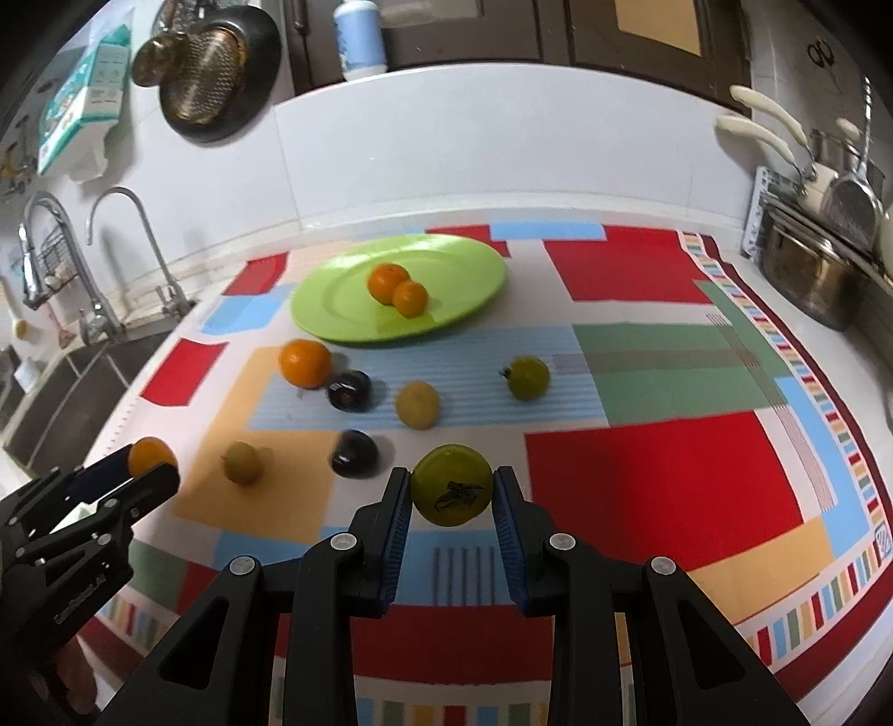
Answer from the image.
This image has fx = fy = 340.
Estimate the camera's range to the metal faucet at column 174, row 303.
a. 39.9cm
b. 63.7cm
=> a
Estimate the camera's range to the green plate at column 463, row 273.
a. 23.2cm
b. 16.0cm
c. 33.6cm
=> c
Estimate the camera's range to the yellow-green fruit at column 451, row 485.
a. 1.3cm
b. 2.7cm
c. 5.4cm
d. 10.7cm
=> d
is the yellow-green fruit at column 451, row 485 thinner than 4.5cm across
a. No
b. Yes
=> b
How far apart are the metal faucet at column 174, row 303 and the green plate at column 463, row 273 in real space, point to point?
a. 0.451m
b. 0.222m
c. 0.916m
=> a
